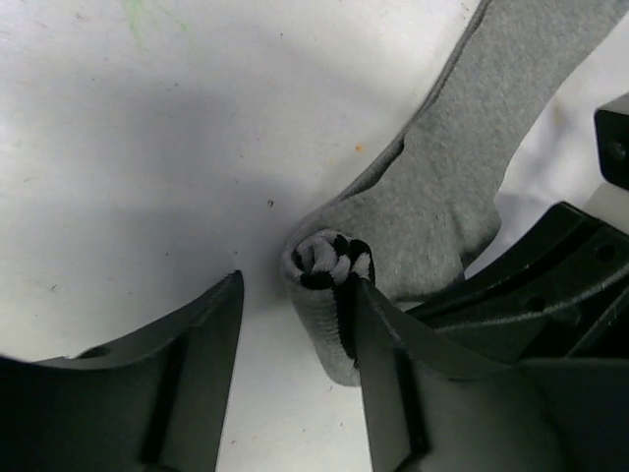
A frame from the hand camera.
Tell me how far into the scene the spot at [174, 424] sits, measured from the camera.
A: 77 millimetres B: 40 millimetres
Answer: A
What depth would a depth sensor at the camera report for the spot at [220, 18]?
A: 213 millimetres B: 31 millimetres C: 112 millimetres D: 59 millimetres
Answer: C
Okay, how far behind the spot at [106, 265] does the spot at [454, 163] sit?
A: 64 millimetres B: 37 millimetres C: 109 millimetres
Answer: A
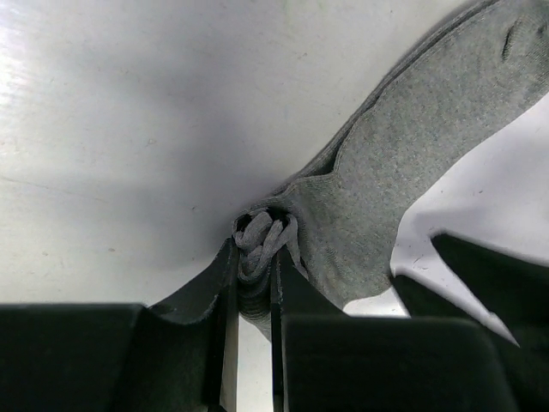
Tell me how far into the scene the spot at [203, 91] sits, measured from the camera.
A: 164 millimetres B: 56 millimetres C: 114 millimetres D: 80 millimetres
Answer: C
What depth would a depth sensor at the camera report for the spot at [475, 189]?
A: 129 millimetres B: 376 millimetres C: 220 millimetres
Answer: C
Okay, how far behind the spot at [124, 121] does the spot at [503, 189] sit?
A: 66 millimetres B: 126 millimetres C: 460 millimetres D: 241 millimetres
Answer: B
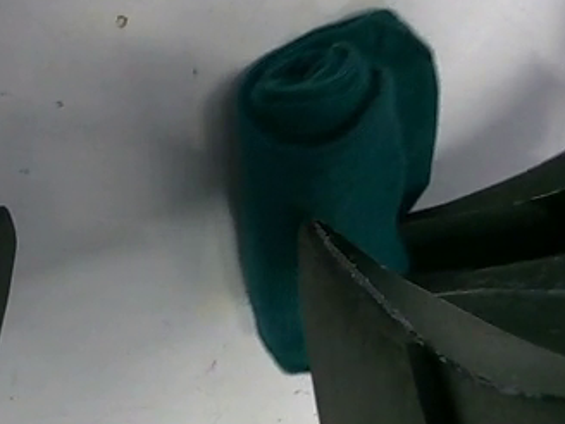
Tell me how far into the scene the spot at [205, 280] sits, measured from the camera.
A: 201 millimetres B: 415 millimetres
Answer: A
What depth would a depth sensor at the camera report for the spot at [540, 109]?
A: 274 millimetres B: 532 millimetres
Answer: A
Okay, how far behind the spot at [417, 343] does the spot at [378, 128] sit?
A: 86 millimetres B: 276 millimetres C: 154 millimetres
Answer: A
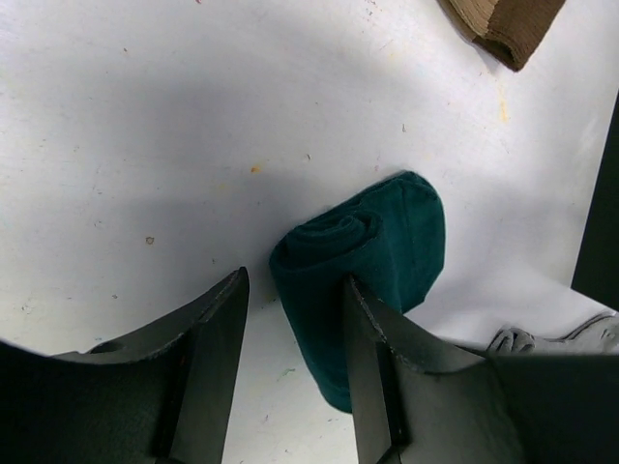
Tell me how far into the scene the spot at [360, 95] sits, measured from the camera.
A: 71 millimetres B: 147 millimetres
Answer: B
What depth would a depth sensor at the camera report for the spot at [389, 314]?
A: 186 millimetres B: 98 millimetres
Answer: B
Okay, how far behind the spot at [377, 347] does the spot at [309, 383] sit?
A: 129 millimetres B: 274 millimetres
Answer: A
